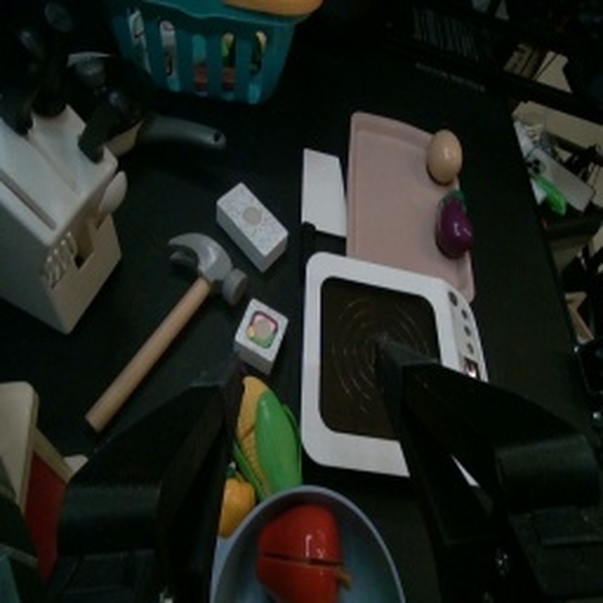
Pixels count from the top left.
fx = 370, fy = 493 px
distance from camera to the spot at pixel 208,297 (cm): 34
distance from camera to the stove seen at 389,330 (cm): 33
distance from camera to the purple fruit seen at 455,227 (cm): 41
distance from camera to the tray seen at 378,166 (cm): 47
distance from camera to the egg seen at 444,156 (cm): 46
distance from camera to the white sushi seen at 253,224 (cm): 36
